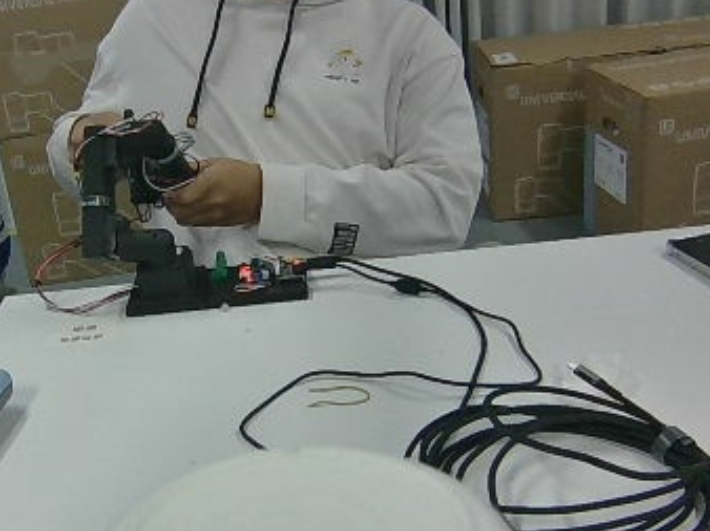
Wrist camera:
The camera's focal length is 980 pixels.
What's the z-distance of the surface at (244, 527) from the camera? Answer: approx. 0.13 m
Relative to the camera, is the surface at (395, 36) nearer than the surface at (34, 101)? (yes/no) Answer: yes
If I'm looking through this camera, how far away is the surface at (337, 223)? Answer: approx. 1.24 m
does the surface at (437, 110) exceed 1 m in distance from the camera
(yes/no) Answer: yes
